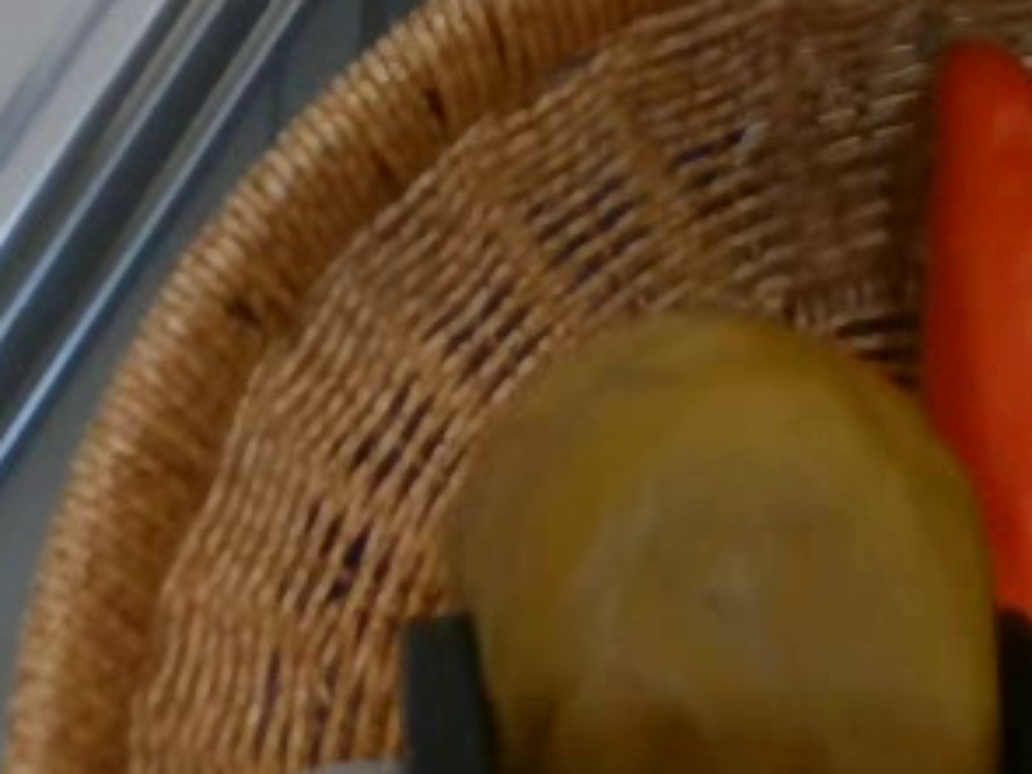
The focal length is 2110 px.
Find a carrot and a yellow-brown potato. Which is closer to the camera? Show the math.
Carrot: at (1030, 379), depth ≈ 29.3 cm
Yellow-brown potato: at (718, 555), depth ≈ 15.7 cm
Comparison: 15.7 < 29.3
Closer to the camera: yellow-brown potato
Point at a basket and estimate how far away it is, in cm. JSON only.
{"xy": [655, 110], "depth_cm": 31.8}
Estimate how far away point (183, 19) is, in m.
0.437
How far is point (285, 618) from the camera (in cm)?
31.5
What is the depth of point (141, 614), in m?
0.299
